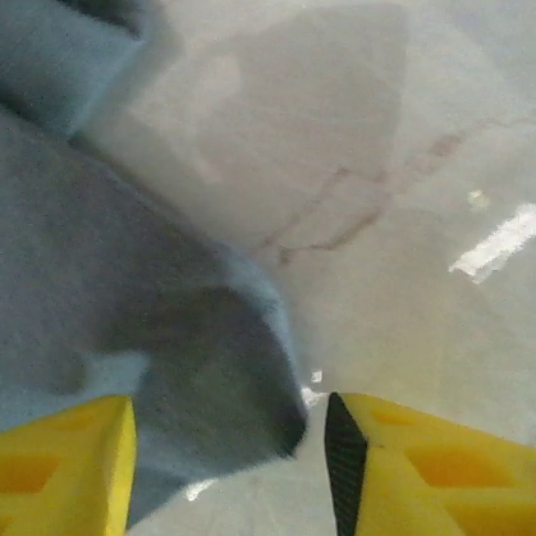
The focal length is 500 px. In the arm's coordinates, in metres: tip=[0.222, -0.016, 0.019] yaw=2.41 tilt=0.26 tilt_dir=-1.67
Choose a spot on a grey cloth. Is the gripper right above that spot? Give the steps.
Grey cloth: pixel (22, 5)
Spot straight below the gripper: (236, 397)
Error right in the image ~ -0.036 m
Error up in the image ~ 0.073 m
Image right, in the arm's axes = (cos(yaw), sin(yaw)) = (cos(2.41), sin(2.41)) = (-0.744, 0.668)
Image up, in the arm's axes = (-sin(yaw), cos(yaw)) = (-0.668, -0.744)
Move = error right * image right + error up * image up = -0.036 * (-0.744, 0.668) + 0.073 * (-0.668, -0.744) = (-0.022, -0.078) m
Target = tip + move = (0.222, -0.016) + (-0.022, -0.078) = (0.200, -0.094) m
Length of the move = sqrt((-0.022)**2 + (-0.078)**2) = 0.081 m
Lined up (within 0.02 m)? 0.081 >= 0.02, so no
